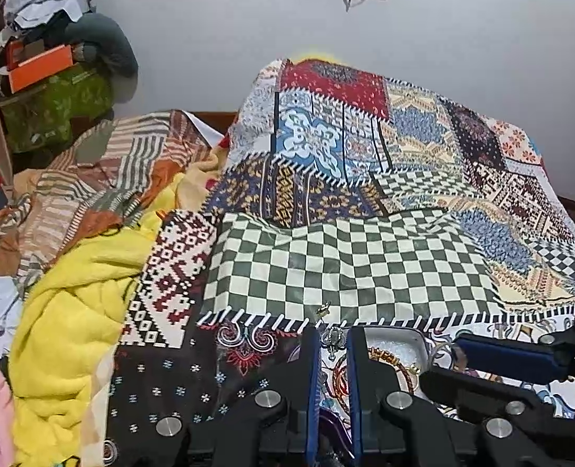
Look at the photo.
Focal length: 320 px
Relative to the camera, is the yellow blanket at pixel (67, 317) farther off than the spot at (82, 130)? No
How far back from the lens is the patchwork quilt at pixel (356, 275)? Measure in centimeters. 26.7
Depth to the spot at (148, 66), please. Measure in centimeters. 129.3
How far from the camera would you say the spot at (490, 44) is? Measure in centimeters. 106.2
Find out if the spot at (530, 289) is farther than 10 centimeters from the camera Yes
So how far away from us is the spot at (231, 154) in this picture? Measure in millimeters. 541
